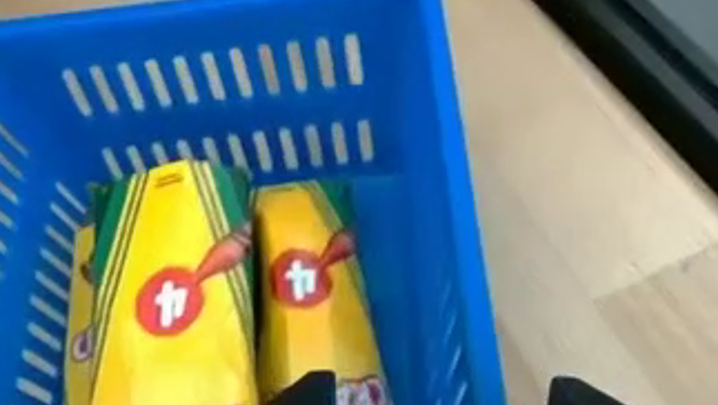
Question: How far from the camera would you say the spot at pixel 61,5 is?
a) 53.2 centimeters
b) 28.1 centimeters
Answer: b

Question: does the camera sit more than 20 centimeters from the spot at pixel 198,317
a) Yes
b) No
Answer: b

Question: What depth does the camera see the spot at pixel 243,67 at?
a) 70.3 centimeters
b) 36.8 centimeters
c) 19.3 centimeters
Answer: c

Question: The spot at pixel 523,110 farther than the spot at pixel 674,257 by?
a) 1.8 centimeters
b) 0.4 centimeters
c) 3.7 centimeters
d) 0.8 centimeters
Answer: c

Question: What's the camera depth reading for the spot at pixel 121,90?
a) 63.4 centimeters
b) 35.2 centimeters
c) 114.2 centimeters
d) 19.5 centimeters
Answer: d

